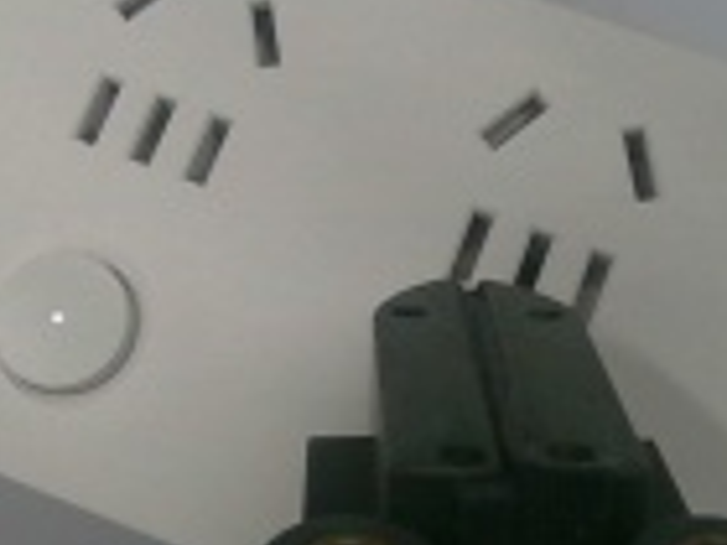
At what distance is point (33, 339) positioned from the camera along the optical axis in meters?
0.112

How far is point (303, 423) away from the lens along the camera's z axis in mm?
111

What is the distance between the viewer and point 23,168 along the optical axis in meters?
0.118

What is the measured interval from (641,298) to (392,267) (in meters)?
0.025

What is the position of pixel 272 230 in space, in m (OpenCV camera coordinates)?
(-0.009, -0.004, 0.116)

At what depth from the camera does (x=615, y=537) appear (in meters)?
0.074

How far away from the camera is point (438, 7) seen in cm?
12.1

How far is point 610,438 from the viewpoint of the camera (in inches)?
2.99

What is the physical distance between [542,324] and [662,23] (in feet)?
0.264

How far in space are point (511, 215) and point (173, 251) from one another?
0.113 feet

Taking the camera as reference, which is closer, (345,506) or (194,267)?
(345,506)

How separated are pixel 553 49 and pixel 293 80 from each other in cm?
2.7

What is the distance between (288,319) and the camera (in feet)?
0.372

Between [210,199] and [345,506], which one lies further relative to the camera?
[210,199]

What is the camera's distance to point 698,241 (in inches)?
4.49

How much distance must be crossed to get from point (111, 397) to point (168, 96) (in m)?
0.032

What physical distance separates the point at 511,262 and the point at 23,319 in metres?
0.049

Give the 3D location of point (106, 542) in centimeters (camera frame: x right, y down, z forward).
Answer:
(-3.2, 3.4, 13.9)

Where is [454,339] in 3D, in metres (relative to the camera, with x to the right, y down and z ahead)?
(0.007, 0.005, 0.086)

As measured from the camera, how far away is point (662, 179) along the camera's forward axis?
11.6 centimetres
